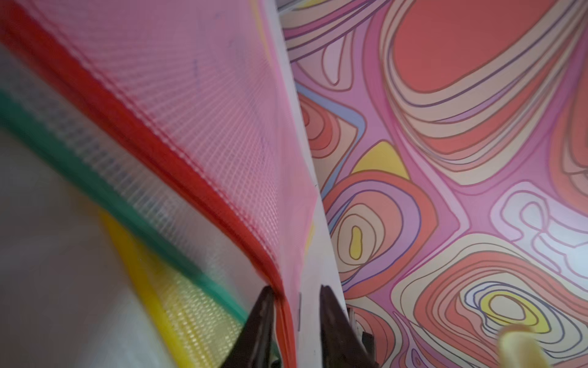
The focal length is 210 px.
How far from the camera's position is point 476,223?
42.5 cm

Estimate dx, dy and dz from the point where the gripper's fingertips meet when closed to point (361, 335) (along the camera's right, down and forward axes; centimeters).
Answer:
(17.3, 31.9, 42.8)

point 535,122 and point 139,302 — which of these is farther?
point 535,122

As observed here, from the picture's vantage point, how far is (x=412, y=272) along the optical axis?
503 millimetres

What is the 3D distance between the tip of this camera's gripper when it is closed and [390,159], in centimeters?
40.7

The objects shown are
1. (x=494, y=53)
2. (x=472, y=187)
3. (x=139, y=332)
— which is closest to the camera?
(x=139, y=332)

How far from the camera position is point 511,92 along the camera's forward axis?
34.6 centimetres

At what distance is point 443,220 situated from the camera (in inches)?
17.42

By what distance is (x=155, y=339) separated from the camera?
0.09m

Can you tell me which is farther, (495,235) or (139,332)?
(495,235)

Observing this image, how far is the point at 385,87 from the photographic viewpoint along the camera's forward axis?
0.40 metres

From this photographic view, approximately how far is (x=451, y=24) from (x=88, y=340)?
1.714ft

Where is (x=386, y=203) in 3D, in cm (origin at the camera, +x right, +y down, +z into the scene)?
(21.1, 4.7, 46.7)

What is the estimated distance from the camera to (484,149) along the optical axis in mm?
381

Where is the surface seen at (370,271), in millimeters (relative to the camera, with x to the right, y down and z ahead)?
(199, 220, 535)

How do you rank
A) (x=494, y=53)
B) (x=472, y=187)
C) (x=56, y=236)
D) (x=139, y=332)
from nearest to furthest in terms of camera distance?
(x=56, y=236)
(x=139, y=332)
(x=494, y=53)
(x=472, y=187)

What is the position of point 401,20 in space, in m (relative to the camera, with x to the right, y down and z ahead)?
(0.188, -0.263, 0.358)

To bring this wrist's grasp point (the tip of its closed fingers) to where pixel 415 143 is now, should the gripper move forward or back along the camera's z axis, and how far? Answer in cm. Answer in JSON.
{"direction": "forward", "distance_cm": 31.6}

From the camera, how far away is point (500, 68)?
34.1 cm

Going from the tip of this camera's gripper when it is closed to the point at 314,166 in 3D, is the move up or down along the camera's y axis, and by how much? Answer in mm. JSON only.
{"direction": "up", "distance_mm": 85}

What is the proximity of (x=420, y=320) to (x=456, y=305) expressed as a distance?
97 millimetres

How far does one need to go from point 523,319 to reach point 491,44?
0.56 meters

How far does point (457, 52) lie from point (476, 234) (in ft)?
1.11

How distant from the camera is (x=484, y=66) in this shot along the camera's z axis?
1.132ft

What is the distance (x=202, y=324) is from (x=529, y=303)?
26.90 inches

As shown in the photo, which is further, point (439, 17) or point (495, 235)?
point (495, 235)

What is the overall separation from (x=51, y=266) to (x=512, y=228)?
0.62m
